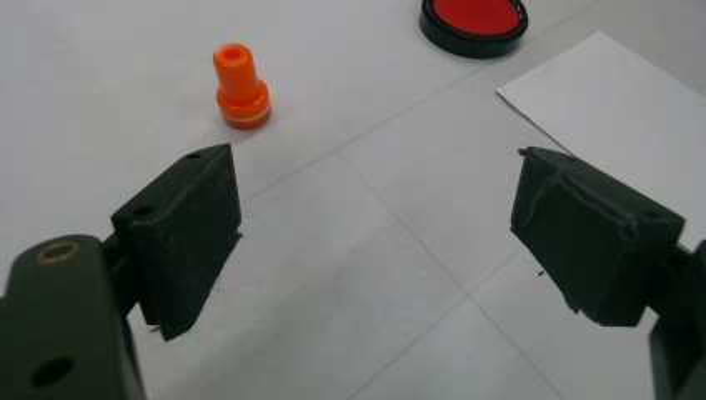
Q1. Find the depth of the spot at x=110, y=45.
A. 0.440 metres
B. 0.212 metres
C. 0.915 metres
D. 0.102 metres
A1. B.

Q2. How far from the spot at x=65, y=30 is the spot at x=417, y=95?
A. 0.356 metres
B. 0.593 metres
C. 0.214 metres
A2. C.

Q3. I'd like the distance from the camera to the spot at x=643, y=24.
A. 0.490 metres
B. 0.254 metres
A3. B.

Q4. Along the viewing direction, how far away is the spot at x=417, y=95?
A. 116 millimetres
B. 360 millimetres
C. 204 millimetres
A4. C.

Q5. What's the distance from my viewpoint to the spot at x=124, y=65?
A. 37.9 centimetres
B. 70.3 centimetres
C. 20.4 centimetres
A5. C.

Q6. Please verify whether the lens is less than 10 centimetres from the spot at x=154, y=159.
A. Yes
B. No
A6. B.

